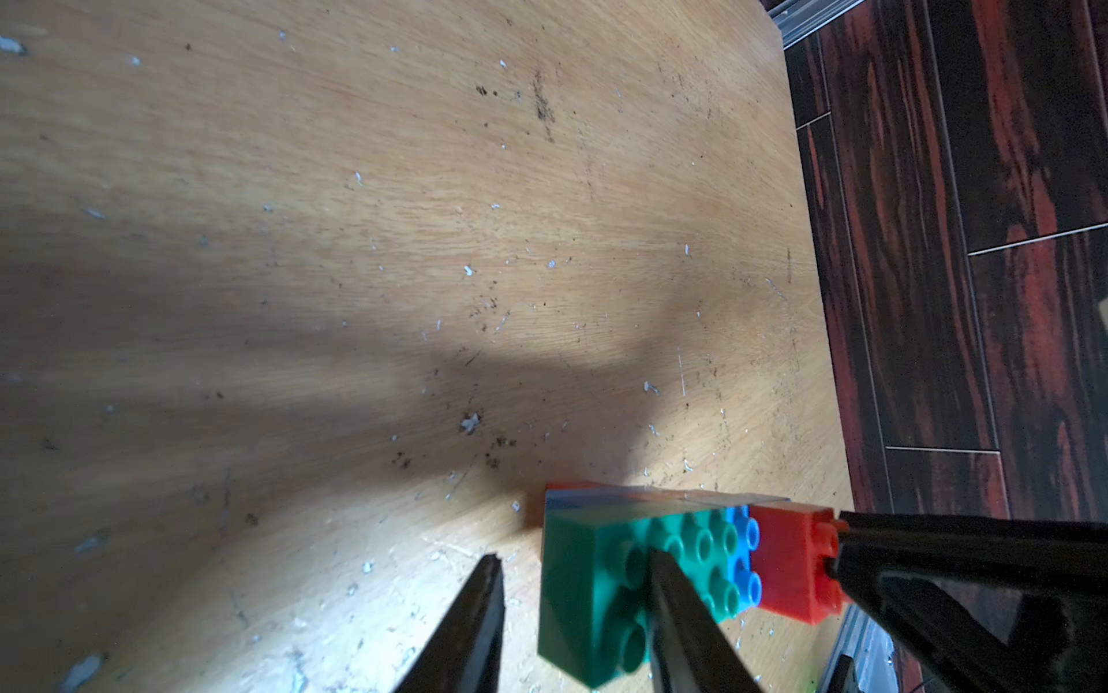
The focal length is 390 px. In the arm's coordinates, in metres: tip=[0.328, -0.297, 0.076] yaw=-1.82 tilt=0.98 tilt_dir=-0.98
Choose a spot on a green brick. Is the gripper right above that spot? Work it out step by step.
Green brick: pixel (588, 577)
Where the gripper would land: (567, 571)
Offset right in the picture ≈ -0.007 m (measured in the arm's xy plane; from this camera angle, the point appears right of the landing spot)
Offset up in the picture ≈ 0.002 m
Picture right, in the arm's axes = (cos(yaw), sin(yaw)) = (cos(-1.82), sin(-1.82)) = (-0.247, -0.969)
Picture up, in the arm's axes = (-sin(yaw), cos(yaw)) = (0.969, -0.247)
Move = offset right × picture right + offset up × picture up = -0.007 × (-0.247, -0.969) + 0.002 × (0.969, -0.247) = (0.004, 0.006) m
Goal = tip + move = (0.328, -0.297) + (0.004, 0.006) = (0.332, -0.291) m
Distance to move = √(0.004² + 0.006²) = 0.007 m
Lined up (within 0.02 m)? 0.007 < 0.02, so yes
